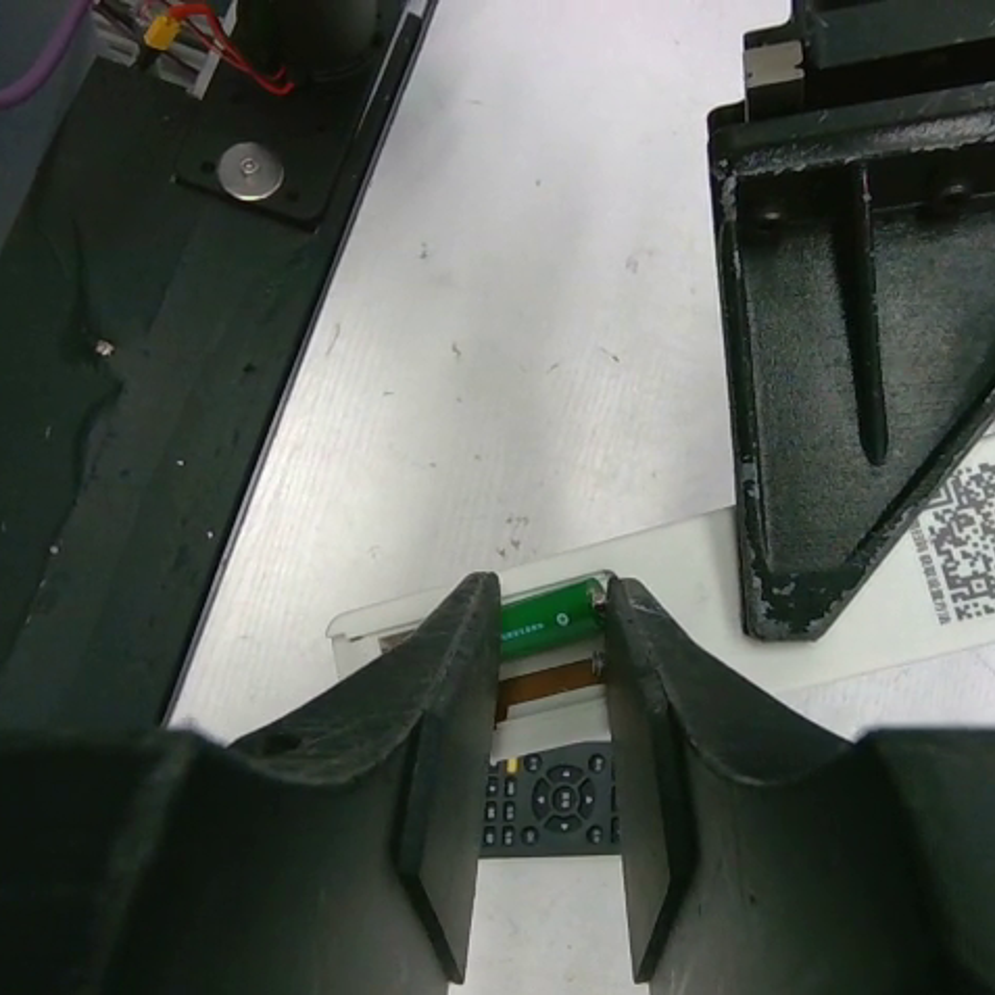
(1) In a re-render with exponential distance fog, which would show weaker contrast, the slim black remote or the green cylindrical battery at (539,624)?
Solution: The slim black remote.
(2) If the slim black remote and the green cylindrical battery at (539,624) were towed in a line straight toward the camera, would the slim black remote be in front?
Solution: No.
